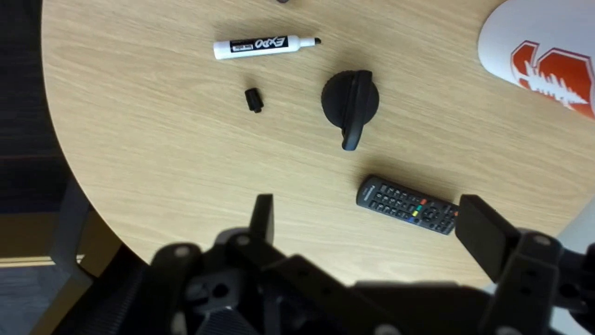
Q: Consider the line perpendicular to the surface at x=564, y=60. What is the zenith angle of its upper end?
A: 90°
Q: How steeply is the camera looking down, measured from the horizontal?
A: 62°
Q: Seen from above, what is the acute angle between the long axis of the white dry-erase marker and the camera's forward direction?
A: 90°
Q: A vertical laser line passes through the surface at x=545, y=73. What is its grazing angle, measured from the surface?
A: 1°
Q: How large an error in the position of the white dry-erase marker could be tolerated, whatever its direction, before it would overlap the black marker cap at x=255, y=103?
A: 4 cm
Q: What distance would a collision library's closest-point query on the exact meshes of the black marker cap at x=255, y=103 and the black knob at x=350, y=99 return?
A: 7 cm
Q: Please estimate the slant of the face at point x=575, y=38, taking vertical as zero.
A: 1°
